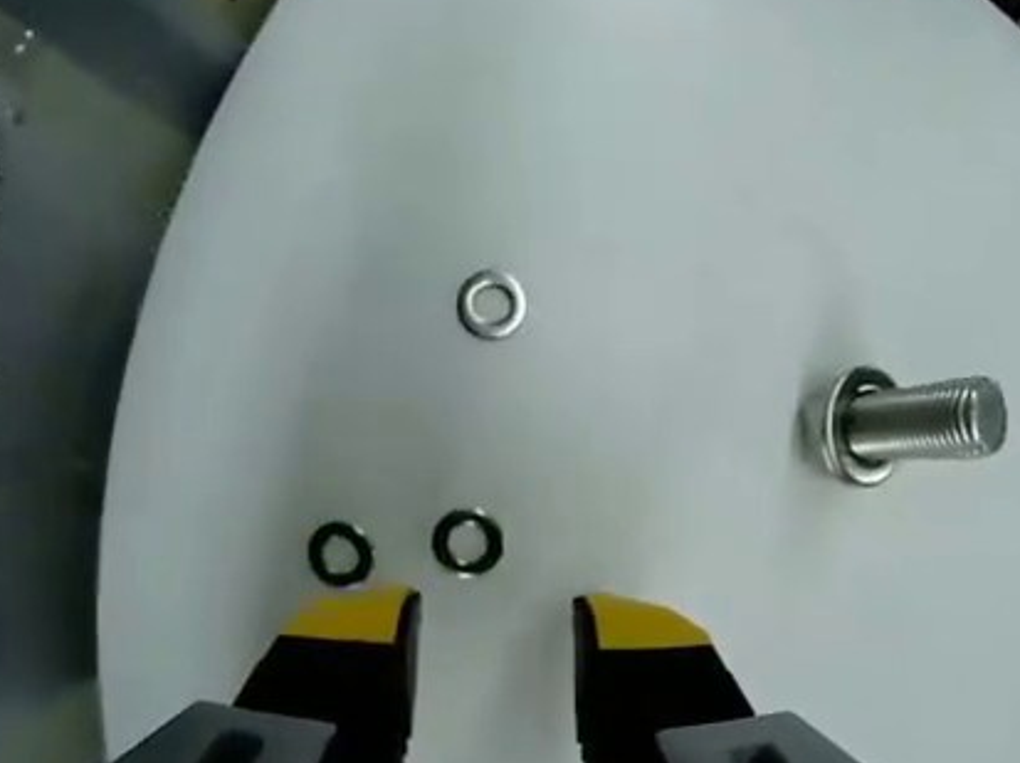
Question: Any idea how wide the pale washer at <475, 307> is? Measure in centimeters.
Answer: 1.9 centimeters

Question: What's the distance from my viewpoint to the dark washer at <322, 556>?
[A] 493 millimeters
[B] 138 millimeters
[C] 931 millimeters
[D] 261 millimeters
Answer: B

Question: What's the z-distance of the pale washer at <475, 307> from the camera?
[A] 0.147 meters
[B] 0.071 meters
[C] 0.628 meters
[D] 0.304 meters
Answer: A

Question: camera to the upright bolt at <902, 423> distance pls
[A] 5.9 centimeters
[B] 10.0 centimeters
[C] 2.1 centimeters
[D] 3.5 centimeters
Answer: B

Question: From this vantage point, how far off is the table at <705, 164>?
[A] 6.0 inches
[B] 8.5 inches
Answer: A

